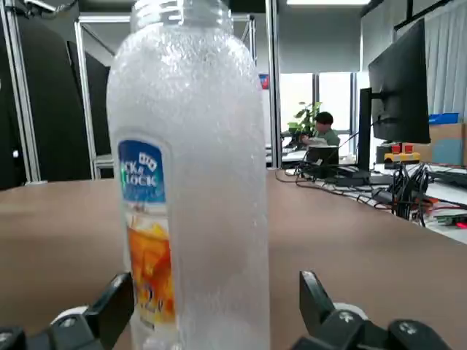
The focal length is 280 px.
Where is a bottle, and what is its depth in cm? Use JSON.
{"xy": [185, 111], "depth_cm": 11.4}
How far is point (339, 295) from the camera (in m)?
0.300
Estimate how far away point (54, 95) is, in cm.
209.9
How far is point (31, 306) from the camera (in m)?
0.301
